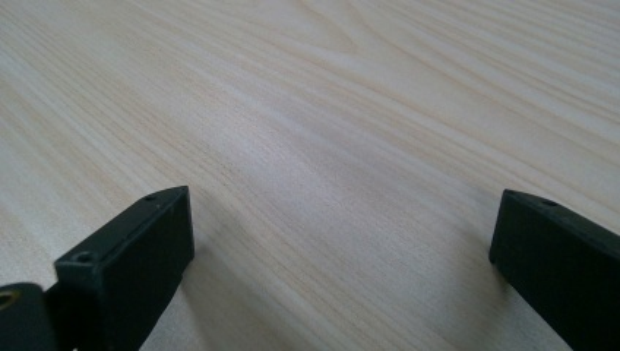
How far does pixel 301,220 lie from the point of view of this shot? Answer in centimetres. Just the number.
10.3
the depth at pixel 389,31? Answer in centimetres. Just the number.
14.5
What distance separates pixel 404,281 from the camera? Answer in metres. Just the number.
0.094
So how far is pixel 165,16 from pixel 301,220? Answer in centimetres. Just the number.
12.1
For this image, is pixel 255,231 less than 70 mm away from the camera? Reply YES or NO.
NO
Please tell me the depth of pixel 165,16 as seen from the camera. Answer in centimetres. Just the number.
15.0
